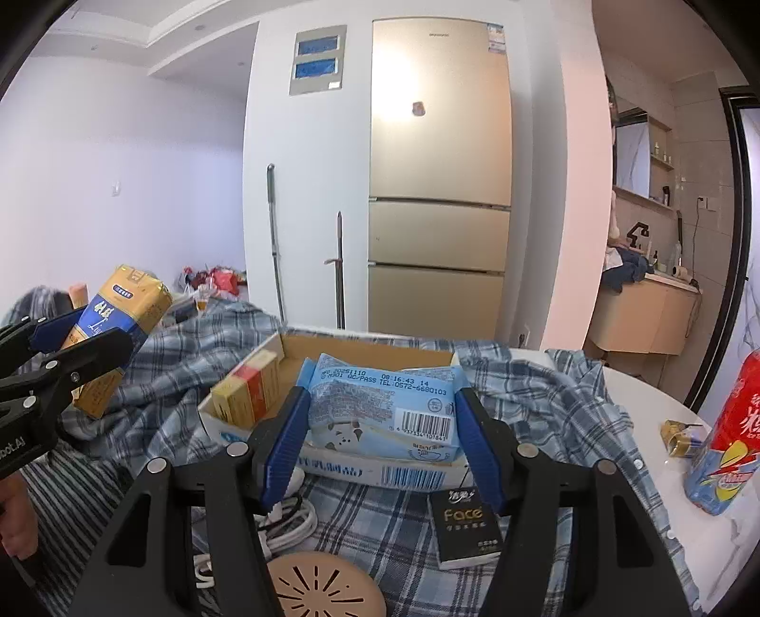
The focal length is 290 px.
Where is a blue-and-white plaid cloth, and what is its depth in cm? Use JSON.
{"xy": [563, 410], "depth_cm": 25.5}
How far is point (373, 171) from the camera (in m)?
0.95
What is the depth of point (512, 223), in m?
1.39
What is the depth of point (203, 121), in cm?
223.8
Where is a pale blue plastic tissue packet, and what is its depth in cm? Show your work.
Pixel: (370, 412)
Endpoints: (311, 401), (454, 415)
Apparent span = √((454 - 311)² + (415 - 401)²) = 144 px
Physical span ≈ 5.7 cm
Depth = focal length × physical span / apparent span = 290 × 5.7 / 144 = 11.5 cm
